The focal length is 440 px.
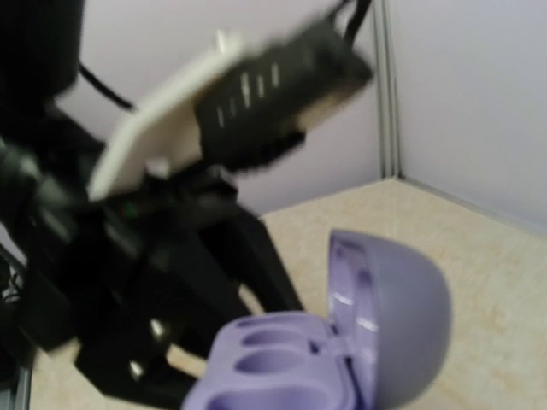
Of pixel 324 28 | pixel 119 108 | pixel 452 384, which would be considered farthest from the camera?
pixel 119 108

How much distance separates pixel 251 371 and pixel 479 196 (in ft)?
2.491

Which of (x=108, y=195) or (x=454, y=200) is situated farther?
(x=454, y=200)

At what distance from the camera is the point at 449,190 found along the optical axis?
0.804m

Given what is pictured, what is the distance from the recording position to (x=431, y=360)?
70 millimetres

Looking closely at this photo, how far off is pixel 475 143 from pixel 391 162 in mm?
240

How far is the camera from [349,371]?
0.246 feet

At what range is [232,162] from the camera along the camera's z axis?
0.127 m

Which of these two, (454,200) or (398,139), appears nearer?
(454,200)

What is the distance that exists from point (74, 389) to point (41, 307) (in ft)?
1.211

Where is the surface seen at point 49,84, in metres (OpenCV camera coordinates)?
(-0.082, -0.045, 0.149)

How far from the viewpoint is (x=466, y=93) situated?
0.702 m

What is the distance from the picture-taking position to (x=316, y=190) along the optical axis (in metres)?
0.900

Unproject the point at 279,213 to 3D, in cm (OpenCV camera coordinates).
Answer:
(1.9, 1.5, 79.7)

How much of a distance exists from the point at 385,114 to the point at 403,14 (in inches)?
8.32

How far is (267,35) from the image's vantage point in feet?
2.481

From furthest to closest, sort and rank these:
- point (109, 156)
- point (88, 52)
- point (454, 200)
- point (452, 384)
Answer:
point (454, 200) → point (88, 52) → point (452, 384) → point (109, 156)

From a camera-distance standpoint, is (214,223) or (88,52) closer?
(214,223)

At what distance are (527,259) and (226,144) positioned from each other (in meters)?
0.557

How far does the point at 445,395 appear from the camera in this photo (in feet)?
1.172

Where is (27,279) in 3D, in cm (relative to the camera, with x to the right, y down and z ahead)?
(-7.1, 2.2, 11.8)

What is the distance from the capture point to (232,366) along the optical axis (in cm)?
7.6
